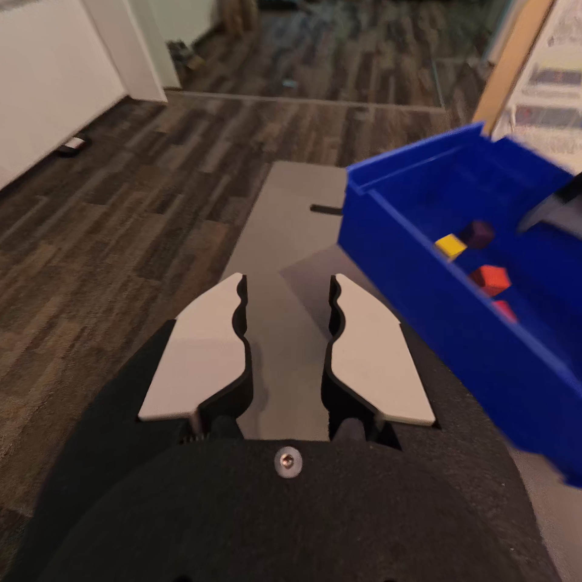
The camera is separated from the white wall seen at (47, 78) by 76 in.
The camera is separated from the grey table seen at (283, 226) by 21 in.
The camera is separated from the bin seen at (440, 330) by 9 in.
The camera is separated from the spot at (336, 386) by 3 in.
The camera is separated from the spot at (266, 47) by 134 in.
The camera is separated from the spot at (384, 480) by 2 in.
